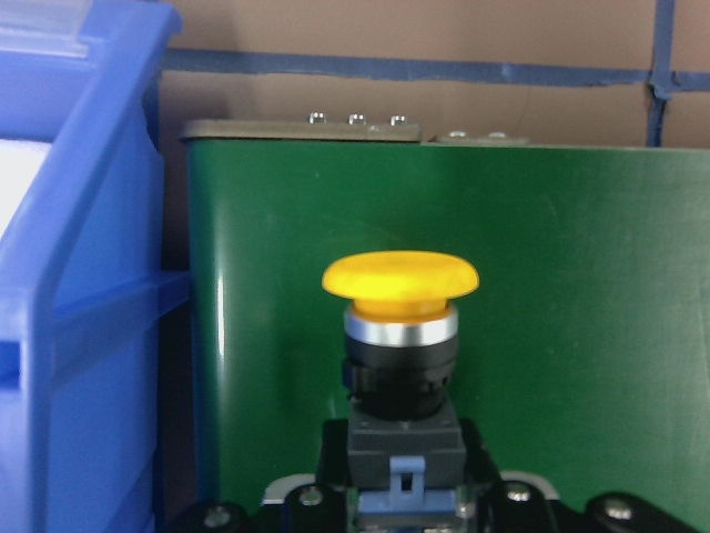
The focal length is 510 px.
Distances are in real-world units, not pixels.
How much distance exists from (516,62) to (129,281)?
198mm

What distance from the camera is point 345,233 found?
17.5 centimetres

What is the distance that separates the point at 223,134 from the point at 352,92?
3.62 inches

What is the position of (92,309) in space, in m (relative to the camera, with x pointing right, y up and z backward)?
(-0.068, -0.010, -0.132)

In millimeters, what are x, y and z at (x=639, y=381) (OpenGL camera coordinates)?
(104, -42, -190)

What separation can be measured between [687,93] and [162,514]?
328mm

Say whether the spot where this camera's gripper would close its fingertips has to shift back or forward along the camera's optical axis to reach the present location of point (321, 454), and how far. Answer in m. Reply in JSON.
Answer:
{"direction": "back", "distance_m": 0.024}

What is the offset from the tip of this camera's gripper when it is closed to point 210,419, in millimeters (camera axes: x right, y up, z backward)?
(-63, 6, -17)

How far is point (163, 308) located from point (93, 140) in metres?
0.078

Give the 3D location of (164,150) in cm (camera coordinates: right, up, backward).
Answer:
(-8.8, 5.4, -23.3)

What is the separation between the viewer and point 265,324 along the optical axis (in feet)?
0.576

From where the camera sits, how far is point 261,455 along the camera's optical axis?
0.179 m

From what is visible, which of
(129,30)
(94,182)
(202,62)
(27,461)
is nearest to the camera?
(27,461)

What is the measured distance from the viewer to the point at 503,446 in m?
0.187

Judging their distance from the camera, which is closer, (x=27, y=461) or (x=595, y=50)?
(x=27, y=461)

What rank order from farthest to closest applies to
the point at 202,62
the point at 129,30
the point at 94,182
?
the point at 202,62
the point at 129,30
the point at 94,182

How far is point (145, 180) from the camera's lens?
0.201 m

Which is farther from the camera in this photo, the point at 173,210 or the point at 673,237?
the point at 173,210

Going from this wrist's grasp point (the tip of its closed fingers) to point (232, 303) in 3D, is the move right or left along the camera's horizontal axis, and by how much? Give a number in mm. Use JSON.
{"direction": "left", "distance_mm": 55}

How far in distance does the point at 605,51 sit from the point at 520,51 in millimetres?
43

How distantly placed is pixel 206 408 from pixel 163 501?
0.321 ft

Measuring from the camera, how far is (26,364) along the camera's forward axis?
0.102 metres

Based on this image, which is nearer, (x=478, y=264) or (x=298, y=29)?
(x=478, y=264)

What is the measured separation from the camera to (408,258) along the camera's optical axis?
0.453ft

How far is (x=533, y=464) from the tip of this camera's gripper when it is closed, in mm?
60

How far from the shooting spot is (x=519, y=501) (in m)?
0.109

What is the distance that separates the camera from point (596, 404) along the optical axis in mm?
189
